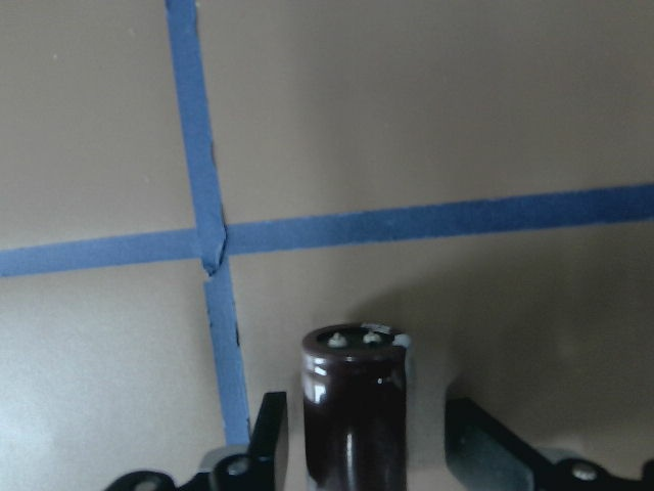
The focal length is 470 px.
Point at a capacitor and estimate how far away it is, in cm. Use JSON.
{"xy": [353, 362], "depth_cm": 11.9}
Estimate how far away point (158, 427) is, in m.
0.17
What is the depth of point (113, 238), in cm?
16.2
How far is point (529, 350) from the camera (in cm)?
13.7
